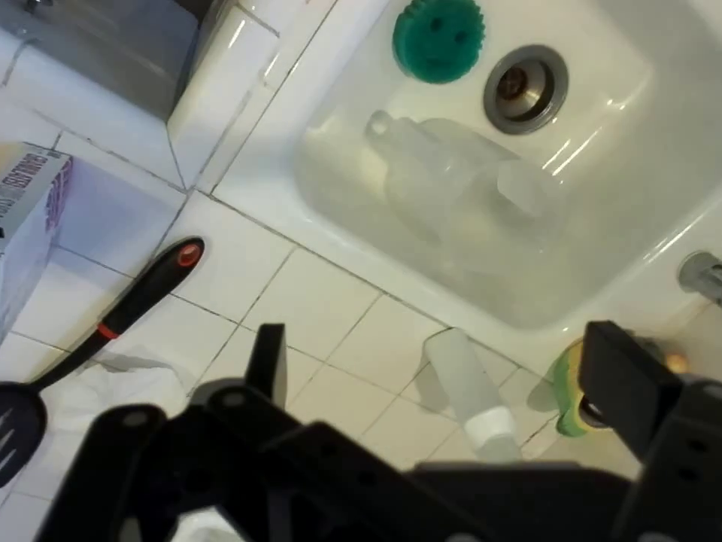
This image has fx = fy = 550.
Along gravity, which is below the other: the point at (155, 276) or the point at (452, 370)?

The point at (155, 276).

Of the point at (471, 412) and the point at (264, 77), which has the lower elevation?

The point at (264, 77).

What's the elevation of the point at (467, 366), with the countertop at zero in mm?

Approx. 61 mm.

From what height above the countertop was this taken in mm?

Approx. 477 mm.

